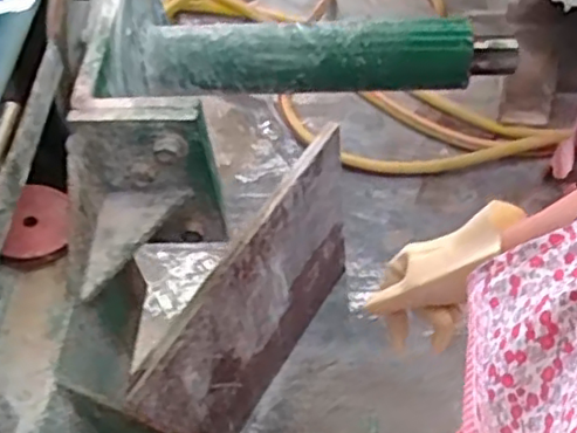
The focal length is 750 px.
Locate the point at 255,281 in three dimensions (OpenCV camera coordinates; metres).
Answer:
(-0.049, 0.099, 1.139)

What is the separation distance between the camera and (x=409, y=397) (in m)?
1.332

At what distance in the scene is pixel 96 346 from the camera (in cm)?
83.5

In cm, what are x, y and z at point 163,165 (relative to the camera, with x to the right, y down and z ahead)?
(-13.2, -5.4, 80.9)

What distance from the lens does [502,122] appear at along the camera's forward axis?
168.7cm

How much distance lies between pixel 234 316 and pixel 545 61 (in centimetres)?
98.5

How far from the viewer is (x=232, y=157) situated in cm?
180.0

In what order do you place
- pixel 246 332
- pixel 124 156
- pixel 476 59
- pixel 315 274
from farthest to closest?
pixel 315 274 → pixel 246 332 → pixel 476 59 → pixel 124 156

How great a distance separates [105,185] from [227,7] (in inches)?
54.78

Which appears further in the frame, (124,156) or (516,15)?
(516,15)

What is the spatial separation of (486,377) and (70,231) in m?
0.600

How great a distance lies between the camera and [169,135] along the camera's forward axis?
0.777 meters

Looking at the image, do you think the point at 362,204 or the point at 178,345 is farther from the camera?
the point at 362,204

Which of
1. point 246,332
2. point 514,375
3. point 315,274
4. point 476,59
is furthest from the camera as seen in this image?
point 315,274

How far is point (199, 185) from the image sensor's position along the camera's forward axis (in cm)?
85.4

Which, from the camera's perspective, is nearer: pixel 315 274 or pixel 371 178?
pixel 315 274

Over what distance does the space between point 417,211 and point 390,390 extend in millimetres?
446

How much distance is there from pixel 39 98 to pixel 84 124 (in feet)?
0.208

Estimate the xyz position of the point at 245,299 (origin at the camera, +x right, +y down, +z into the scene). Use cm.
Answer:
(-6.4, 12.4, 112.8)

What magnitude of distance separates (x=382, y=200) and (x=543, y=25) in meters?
0.518

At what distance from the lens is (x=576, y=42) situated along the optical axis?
5.400ft

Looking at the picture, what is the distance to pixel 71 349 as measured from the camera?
772 mm

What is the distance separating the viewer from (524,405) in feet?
0.865
